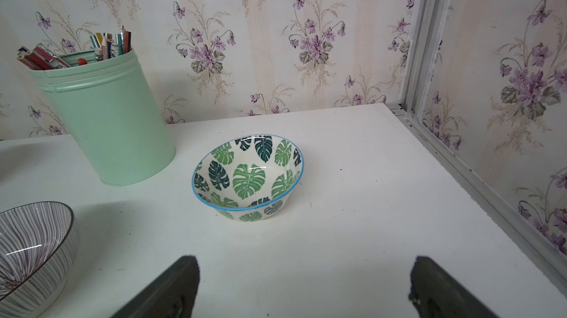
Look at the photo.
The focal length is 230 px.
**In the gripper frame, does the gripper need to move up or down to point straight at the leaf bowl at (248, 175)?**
down

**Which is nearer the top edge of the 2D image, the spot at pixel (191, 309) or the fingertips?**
the fingertips

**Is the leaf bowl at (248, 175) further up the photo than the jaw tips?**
yes

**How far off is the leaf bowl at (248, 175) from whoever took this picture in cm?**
31.3

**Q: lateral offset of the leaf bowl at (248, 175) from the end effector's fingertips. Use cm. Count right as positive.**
-7.4

